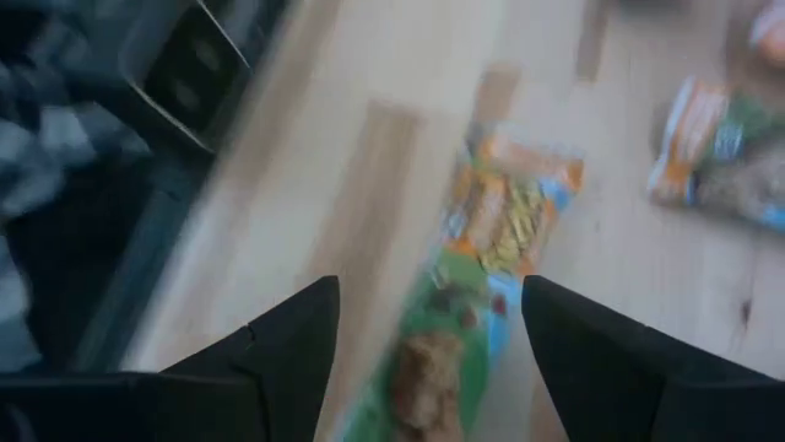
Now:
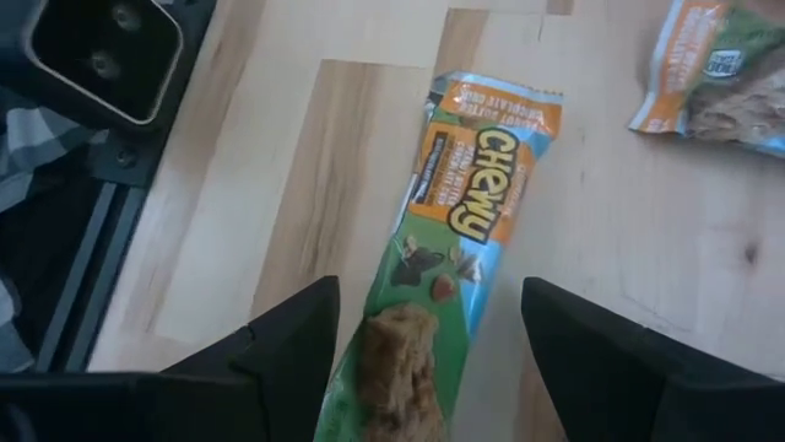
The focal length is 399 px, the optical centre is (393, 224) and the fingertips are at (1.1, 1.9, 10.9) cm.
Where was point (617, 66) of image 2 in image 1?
[634, 132]
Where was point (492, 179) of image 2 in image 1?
[519, 227]
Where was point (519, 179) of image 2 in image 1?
[543, 229]
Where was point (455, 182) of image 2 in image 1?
[487, 223]
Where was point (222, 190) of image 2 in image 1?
[271, 209]
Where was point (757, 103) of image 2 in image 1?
[754, 179]
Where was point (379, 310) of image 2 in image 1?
[412, 332]
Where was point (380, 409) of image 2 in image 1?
[407, 422]
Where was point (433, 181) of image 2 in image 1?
[468, 220]
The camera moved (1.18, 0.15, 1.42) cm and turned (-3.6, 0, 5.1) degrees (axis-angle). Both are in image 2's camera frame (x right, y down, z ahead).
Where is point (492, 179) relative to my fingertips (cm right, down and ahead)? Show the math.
Same point in image 1: (519, 227)
Lens distortion: small
Without the rotation = (519, 227) rotated by (3.6, 0, -5.1) degrees = (518, 191)
Disparity in x = 518 - 492 = 26 px
Pixels from centre = 518 - 393 = 125 px
Depth = (focal length * move right - pixels from centre * move ahead) / disparity = (399 * 1.18 - 125 * 1.42) / 26 = (470.82 - 177.5) / 26 = 293.32 / 26 = 11.3 cm
Right of the camera = (x - centre x) * depth / focal length = (492 - 393) * 11.3 / 399 = 2.8 cm
Down from the camera = (y - centre y) * depth / focal length = (179 - 224) * 11.3 / 399 = -1.3 cm
From the fingertips = (right, down, depth) - fingertips = (2.8, -1.3, 11.3) - (1.1, 1.9, 10.9) = (1.7, -3.2, 0.4) cm
Between the fingers? no
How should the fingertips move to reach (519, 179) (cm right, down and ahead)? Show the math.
Same point in image 1: (543, 229)
Lens distortion: small
Without the rotation = (543, 229) rotated by (3.6, 0, -5.1) degrees = (542, 191)
Disparity in x = 542 - 519 = 23 px
Pixels from centre = 542 - 393 = 149 px
Depth = (focal length * move right - pixels from centre * move ahead) / disparity = (399 * 1.18 - 149 * 1.42) / 23 = (470.82 - 211.58) / 23 = 259.24 / 23 = 11.3 cm
Right of the camera = (x - centre x) * depth / focal length = (519 - 393) * 11.3 / 399 = 3.6 cm
Down from the camera = (y - centre y) * depth / focal length = (179 - 224) * 11.3 / 399 = -1.3 cm
From the fingertips = (right, down, depth) - fingertips = (3.6, -1.3, 11.3) - (1.1, 1.9, 10.9) = (2.5, -3.2, 0.4) cm
Between the fingers? no
